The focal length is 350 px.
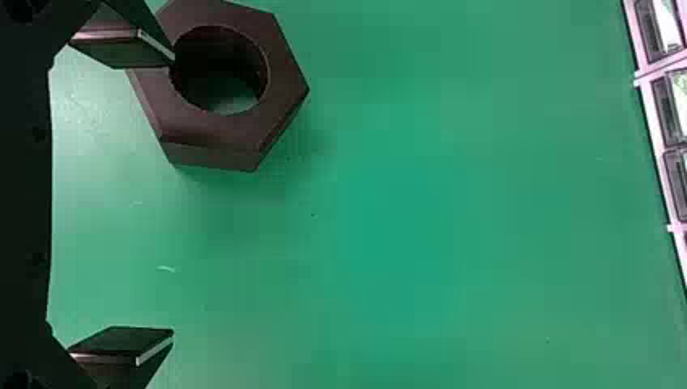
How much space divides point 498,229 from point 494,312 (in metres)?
0.068

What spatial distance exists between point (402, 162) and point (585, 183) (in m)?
0.199

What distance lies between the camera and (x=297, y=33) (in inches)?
10.38

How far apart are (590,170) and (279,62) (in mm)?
319

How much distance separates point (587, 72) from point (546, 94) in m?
0.069

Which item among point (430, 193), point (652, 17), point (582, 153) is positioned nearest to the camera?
point (430, 193)

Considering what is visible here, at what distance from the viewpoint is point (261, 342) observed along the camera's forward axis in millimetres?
223

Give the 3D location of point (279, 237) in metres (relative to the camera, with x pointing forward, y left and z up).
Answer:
(0.237, 0.044, -0.027)

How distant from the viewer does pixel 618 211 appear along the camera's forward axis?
1.134 feet

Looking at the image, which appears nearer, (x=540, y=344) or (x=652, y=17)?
(x=540, y=344)

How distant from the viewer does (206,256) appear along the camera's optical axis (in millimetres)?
220

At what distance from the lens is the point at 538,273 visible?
30.4 centimetres

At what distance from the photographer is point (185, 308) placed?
21.2 cm

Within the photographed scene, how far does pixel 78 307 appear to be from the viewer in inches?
7.70

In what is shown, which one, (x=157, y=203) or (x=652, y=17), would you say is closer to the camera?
(x=157, y=203)

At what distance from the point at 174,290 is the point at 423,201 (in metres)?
0.187

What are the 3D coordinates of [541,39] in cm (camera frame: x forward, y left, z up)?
(34.7, -19.7, 15.8)

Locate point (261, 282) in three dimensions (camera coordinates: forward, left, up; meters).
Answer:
(0.228, 0.054, -0.056)

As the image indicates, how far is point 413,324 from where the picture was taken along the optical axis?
10.18 inches

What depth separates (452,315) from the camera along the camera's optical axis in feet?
0.887

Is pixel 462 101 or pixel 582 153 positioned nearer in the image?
pixel 462 101

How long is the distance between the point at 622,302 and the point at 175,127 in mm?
406

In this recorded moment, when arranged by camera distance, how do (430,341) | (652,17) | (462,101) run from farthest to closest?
(652,17)
(462,101)
(430,341)
